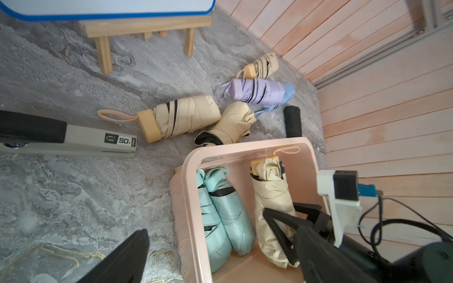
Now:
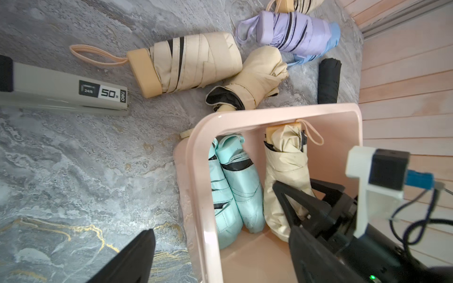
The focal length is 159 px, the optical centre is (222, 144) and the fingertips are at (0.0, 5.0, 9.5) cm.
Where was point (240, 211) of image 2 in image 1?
[227, 234]
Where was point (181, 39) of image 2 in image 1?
[175, 101]
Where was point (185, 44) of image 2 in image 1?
[178, 104]
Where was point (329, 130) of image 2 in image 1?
[292, 158]
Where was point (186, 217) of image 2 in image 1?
[181, 243]
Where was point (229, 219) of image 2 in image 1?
[218, 240]
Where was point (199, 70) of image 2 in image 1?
[188, 121]
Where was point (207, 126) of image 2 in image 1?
[195, 156]
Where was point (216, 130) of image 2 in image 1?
[200, 157]
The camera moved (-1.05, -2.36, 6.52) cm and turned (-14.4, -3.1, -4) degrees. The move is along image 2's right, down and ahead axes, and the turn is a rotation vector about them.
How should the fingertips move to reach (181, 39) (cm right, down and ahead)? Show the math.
In image 1: (175, 101)
Lens distortion: small, but non-square pixels can throw off triangulation
Estimated depth ≈ 20.9 cm
Right of the camera ≈ -5.4 cm
Down from the camera ≈ -13.0 cm
Offset = (right, down, depth) - fingertips = (-5.4, -13.0, 20.9) - (0.0, 5.0, 9.5) = (-5.4, -18.0, 11.4) cm
Would closing now pinch that exact spot? no
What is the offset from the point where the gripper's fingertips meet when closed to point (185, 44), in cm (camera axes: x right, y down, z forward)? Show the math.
In image 1: (178, 104)
Lens distortion: small, but non-square pixels can throw off triangulation
Estimated depth ≈ 20.8 cm
Right of the camera ≈ -4.9 cm
Down from the camera ≈ -12.4 cm
Offset = (right, down, depth) - fingertips = (-4.9, -12.4, 20.8) - (0.0, 5.0, 9.5) = (-4.9, -17.4, 11.3) cm
Would closing now pinch that exact spot? no
